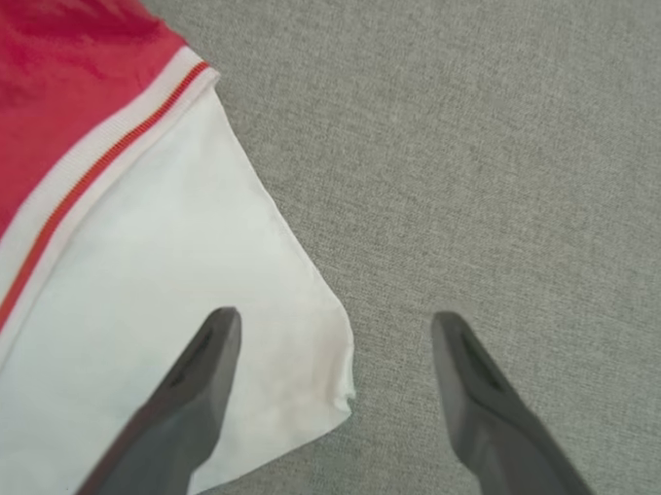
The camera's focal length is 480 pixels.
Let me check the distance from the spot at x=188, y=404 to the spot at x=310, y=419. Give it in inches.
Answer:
3.5in
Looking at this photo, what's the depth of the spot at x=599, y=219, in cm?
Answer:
20.2cm
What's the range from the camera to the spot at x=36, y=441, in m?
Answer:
0.141m
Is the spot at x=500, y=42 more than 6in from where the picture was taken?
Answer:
yes
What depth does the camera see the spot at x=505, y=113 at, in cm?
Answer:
19.9cm
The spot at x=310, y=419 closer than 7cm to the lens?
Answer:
no
